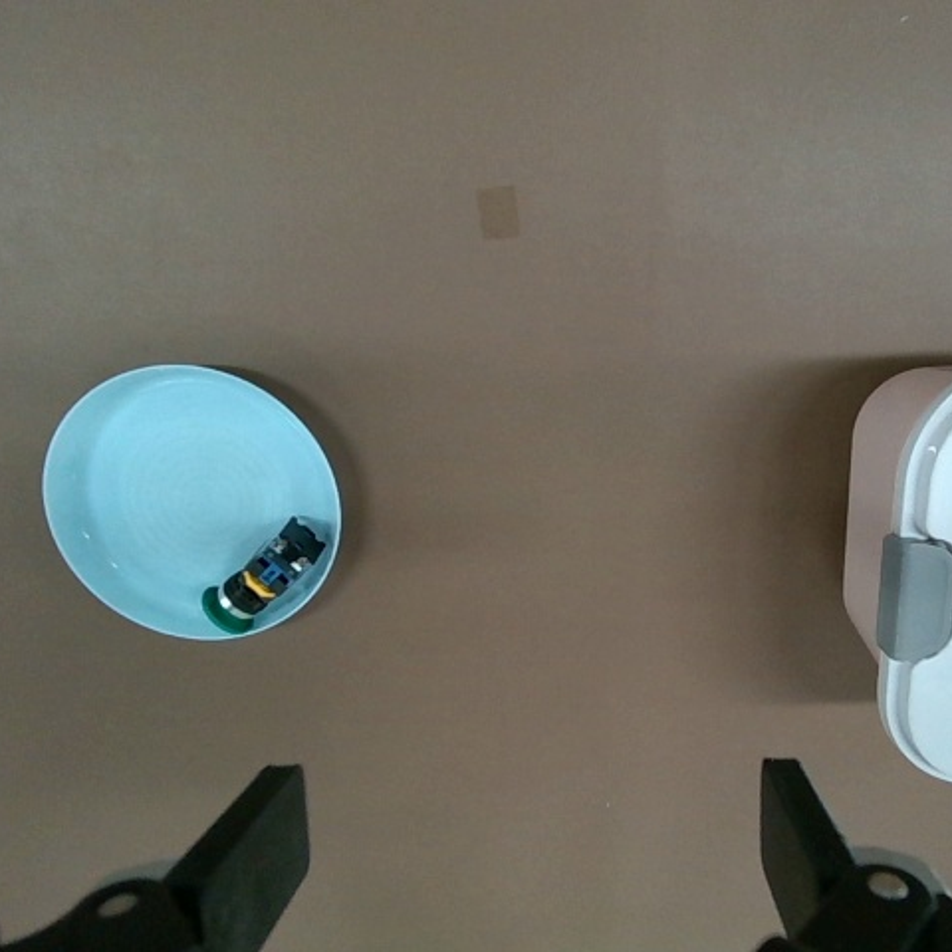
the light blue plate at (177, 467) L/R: left
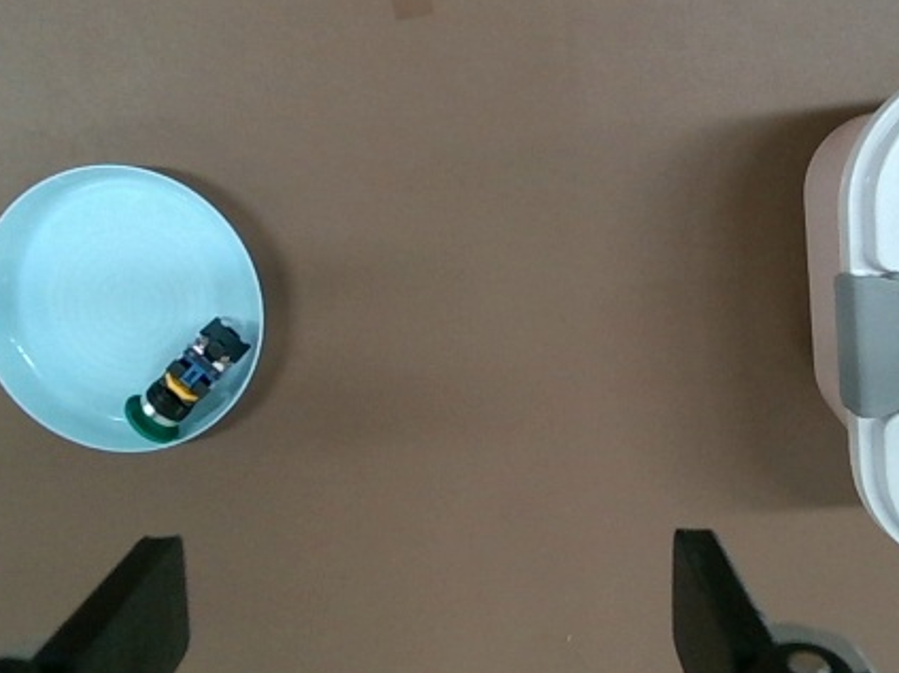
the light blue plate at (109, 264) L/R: left
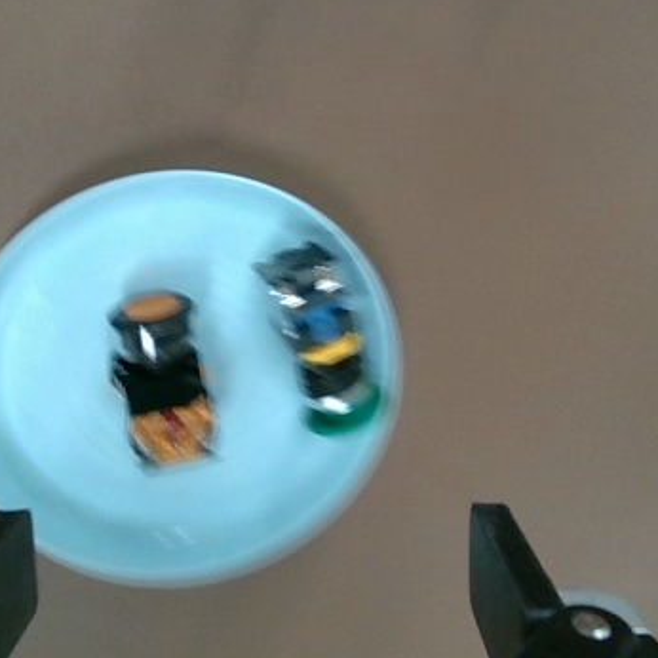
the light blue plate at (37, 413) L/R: left
